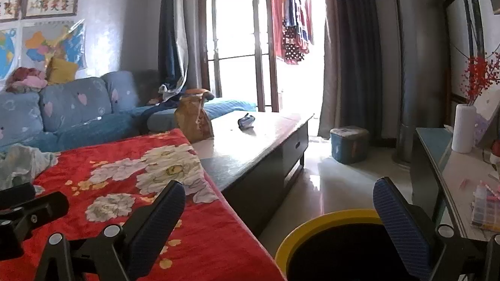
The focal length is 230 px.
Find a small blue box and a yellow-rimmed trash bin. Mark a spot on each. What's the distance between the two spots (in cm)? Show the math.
Small blue box: pixel (348, 141), depth ≈ 171.7 cm
Yellow-rimmed trash bin: pixel (337, 248), depth ≈ 36.3 cm
Offset in the image plane ≈ 44.4 cm
Depth offset = 171.7 - 36.3 = 135.4 cm
Total distance = sqrt(offset in the image plane^2 + depth offset^2) = sqrt(44.4^2 + 135.4^2) = 142.5 cm
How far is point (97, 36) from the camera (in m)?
2.305
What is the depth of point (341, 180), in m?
1.513
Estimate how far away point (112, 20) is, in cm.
246.0
